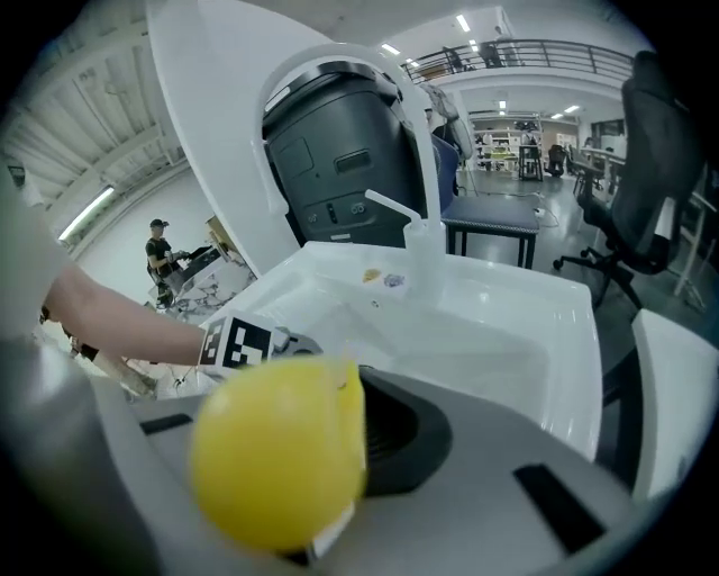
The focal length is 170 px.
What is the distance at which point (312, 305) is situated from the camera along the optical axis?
1.384ft

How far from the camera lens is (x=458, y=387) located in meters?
0.26

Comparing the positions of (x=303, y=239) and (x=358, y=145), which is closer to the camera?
(x=358, y=145)

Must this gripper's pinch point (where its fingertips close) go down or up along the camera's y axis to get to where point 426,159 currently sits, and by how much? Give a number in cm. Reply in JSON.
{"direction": "up", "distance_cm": 18.5}

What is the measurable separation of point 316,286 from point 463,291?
1.197 feet

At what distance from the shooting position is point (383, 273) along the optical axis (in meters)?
0.34

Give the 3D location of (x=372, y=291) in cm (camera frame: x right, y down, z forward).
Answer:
(4.1, 1.0, 32.3)

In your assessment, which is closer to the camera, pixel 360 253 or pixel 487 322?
pixel 487 322

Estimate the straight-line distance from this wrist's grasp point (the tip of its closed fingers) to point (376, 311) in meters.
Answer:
0.24

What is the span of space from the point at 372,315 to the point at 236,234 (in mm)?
629

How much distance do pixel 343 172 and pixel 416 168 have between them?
0.27m

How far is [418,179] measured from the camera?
1.811 feet

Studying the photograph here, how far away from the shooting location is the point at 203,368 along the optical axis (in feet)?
0.43

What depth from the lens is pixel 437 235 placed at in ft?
0.63

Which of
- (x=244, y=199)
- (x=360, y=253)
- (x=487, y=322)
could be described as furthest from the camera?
(x=244, y=199)

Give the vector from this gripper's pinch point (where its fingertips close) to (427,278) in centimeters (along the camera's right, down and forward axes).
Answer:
(11.6, -6.5, 12.3)

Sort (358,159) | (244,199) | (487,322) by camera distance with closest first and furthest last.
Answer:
(487,322) → (358,159) → (244,199)

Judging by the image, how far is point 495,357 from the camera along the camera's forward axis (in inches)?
7.38

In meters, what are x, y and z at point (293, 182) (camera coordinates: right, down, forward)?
(-0.238, -0.434, 0.623)

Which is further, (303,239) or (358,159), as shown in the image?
(303,239)

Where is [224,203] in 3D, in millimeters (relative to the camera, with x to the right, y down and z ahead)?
(-490, -324, 526)

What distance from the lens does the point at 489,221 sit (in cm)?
47.3

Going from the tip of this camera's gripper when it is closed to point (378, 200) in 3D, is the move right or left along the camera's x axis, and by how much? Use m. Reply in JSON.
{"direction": "right", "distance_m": 0.044}

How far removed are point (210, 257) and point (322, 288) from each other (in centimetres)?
155.4

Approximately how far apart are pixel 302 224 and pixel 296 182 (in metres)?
0.20

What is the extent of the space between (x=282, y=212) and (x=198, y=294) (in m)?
0.93

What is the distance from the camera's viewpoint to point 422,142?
132 millimetres
